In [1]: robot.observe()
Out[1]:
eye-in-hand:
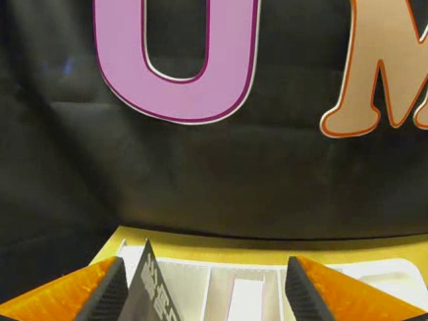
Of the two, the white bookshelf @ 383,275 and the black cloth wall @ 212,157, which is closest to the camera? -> Closer: the white bookshelf
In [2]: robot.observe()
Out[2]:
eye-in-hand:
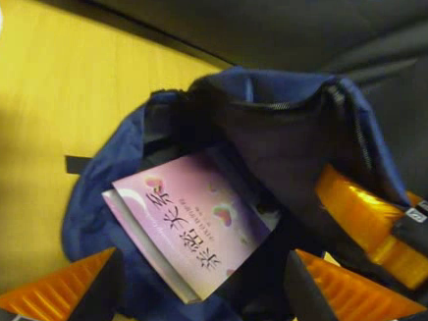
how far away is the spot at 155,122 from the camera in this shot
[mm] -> Roughly 395 mm from the viewpoint.
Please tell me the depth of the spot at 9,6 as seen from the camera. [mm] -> About 351 mm from the camera.
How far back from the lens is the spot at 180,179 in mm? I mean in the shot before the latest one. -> It's about 569 mm away.
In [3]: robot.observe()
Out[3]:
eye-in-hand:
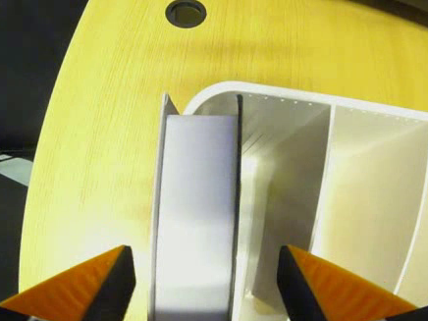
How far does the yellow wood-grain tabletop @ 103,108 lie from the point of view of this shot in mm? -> It's roughly 333 mm from the lens.
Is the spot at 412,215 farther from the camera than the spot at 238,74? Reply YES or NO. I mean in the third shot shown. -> NO
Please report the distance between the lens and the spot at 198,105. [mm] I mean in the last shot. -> I'd estimate 160 mm.
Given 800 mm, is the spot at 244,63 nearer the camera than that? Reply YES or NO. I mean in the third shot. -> YES
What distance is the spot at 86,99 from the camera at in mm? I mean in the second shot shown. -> Approximately 398 mm.
